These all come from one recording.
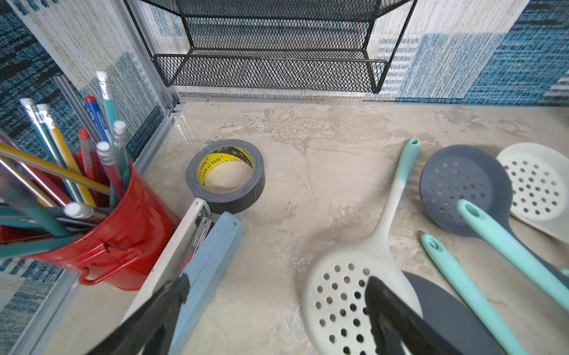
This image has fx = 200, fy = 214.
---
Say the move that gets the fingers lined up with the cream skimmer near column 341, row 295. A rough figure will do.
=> 59 millimetres right / 83 millimetres down.
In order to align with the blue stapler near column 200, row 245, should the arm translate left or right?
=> Left.
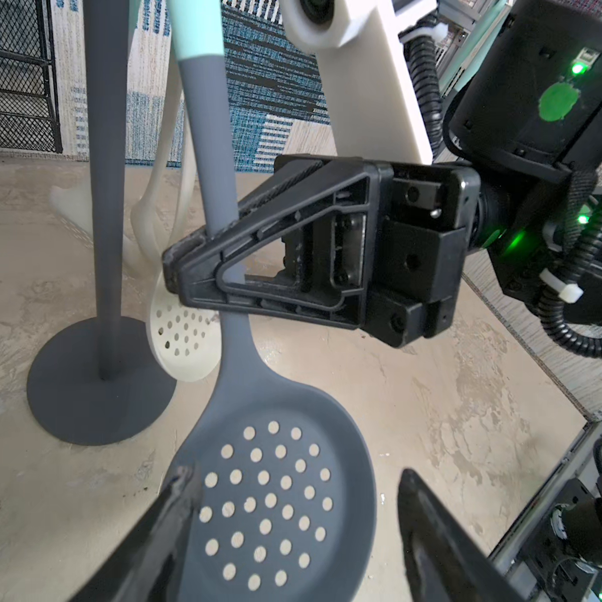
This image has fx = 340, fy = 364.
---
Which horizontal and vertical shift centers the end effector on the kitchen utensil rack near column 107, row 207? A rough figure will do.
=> 114 millimetres left / 39 millimetres up.
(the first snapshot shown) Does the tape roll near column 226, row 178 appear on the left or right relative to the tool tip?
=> Left.
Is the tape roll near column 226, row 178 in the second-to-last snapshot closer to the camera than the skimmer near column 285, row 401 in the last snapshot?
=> Nope.
